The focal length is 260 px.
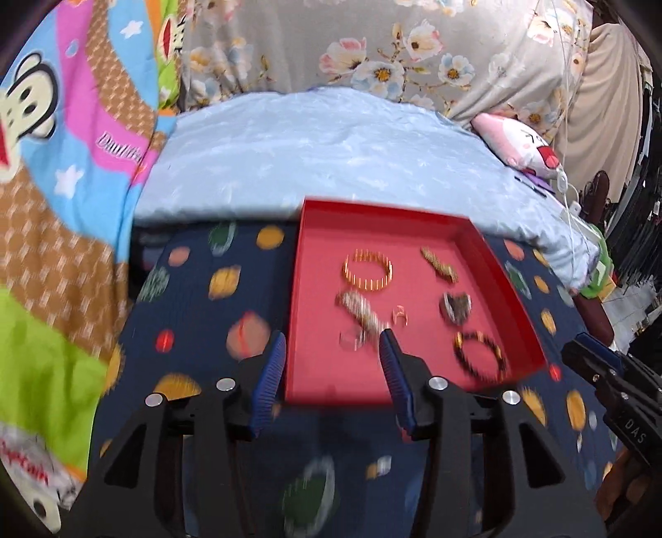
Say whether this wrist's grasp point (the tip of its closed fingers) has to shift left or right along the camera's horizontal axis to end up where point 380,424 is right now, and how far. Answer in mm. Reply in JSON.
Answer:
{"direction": "right", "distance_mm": 41}

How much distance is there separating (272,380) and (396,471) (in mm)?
149

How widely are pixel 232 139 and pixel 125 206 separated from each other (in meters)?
0.289

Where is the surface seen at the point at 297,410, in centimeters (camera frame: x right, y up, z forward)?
(-2.7, -11.4, 18.1)

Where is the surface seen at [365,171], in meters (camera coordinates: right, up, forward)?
(0.060, 0.172, 0.423)

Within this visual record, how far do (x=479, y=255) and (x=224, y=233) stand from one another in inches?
13.74

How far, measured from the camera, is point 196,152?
41.5 cm

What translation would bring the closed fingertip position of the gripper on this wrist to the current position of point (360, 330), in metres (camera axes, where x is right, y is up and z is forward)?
(0.029, -0.025, 0.111)

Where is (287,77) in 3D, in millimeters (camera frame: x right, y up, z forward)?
(-174, 772, 801)

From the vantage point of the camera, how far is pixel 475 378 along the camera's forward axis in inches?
8.24

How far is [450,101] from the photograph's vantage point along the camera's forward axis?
0.859 meters

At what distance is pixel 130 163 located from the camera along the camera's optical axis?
314 mm

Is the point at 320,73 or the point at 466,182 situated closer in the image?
the point at 466,182

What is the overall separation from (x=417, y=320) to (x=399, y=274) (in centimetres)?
6.7

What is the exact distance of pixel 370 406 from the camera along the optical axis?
0.185 m

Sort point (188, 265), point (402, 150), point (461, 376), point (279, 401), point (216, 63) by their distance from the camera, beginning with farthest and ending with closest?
point (216, 63) > point (402, 150) > point (188, 265) > point (461, 376) > point (279, 401)

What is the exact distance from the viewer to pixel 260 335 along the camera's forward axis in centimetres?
22.8

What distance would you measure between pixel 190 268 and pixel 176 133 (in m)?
0.486

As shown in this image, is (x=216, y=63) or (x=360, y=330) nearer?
(x=360, y=330)

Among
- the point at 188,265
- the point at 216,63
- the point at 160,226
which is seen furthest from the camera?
the point at 216,63

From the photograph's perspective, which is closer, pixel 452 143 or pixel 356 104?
pixel 452 143

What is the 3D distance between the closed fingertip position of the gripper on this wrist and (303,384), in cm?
9.5

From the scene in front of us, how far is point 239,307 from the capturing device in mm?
247

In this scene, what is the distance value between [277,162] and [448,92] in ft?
3.080

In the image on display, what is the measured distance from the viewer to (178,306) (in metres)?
0.236

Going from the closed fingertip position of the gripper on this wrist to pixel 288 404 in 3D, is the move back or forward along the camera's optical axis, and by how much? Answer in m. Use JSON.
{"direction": "forward", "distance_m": 0.054}

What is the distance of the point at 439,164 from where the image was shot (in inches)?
21.16
